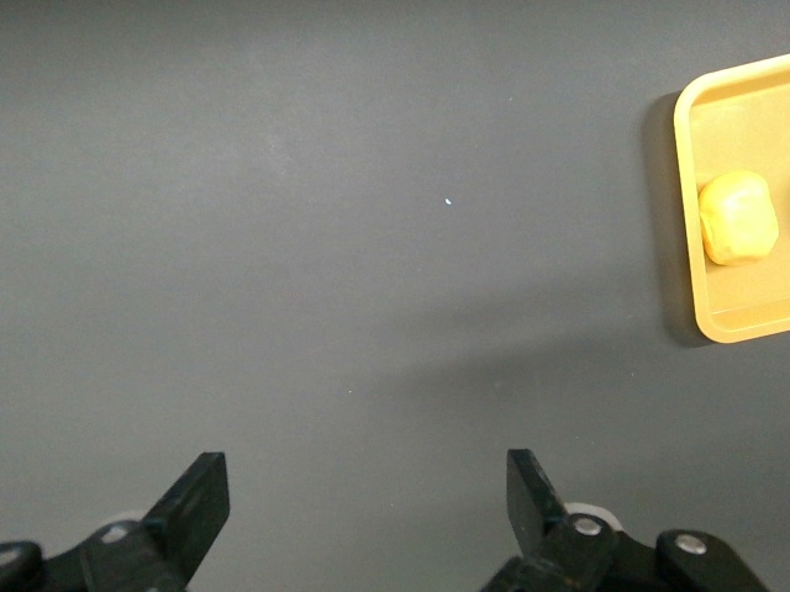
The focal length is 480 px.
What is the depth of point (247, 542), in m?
0.556
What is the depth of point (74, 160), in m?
0.467
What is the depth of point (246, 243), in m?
0.486
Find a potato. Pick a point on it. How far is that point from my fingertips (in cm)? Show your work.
Where the fingertips would meet: pixel (368, 482), depth ~ 16.4 cm
Potato: pixel (738, 217), depth ~ 44.1 cm
Forward = object depth - fingertip depth = 44.1 - 16.4 = 27.7 cm
Right of the fingertips ~ 32.7 cm
Down from the fingertips ~ -14.0 cm
Total distance = sqrt(forward**2 + right**2 + down**2) = sqrt(27.7**2 + 32.7**2 + (-14.0)**2) = 45.1 cm
